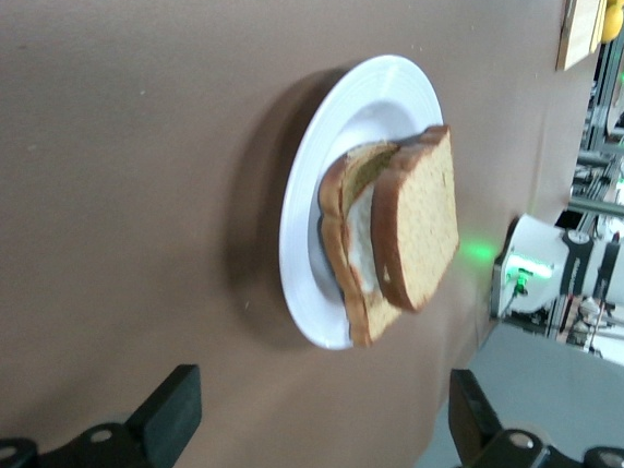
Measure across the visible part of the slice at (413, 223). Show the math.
Physical size ≈ 11.6 cm
Opposite edges: (408, 145), (420, 309)
Size in pixels = √((420 − 408)² + (309 − 145)²) = 164 px
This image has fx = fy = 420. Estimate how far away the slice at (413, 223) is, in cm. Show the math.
Distance = focal length × physical size ÷ size in pixels = 420 × 11.6 ÷ 164 = 29.7 cm
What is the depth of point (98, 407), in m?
0.21
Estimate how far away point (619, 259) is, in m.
0.73
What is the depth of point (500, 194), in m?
0.70
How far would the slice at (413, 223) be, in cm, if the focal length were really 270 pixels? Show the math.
Distance = focal length × physical size ÷ size in pixels = 270 × 11.6 ÷ 164 = 19.1 cm
